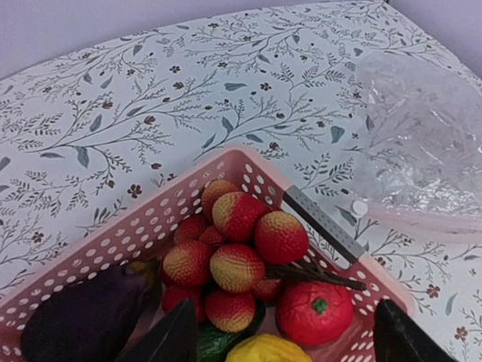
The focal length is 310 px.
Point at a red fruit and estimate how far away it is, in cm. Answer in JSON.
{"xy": [282, 241], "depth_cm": 20.0}
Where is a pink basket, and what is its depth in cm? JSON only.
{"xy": [140, 234], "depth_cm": 23.9}
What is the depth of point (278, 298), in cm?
23.8
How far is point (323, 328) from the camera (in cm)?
20.9
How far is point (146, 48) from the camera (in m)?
0.46
